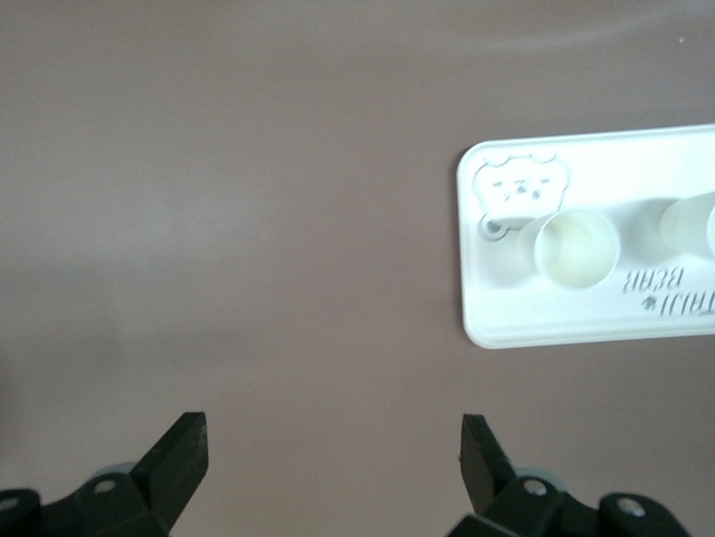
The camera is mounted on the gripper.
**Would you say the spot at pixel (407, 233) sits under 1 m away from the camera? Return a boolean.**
True

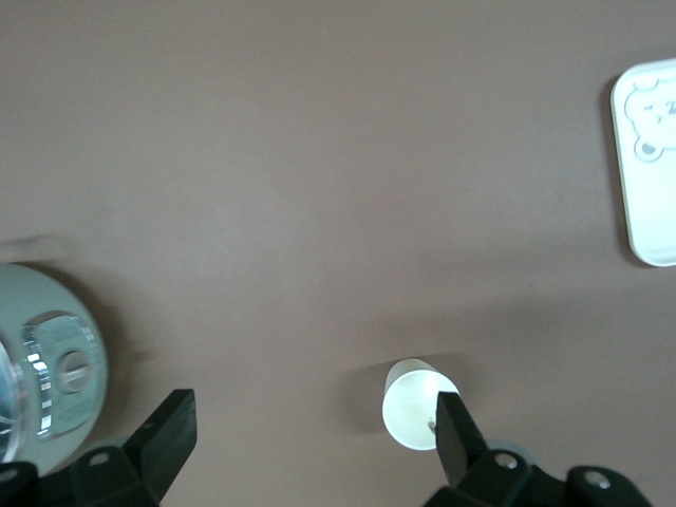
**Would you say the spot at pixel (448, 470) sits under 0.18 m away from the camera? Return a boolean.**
True

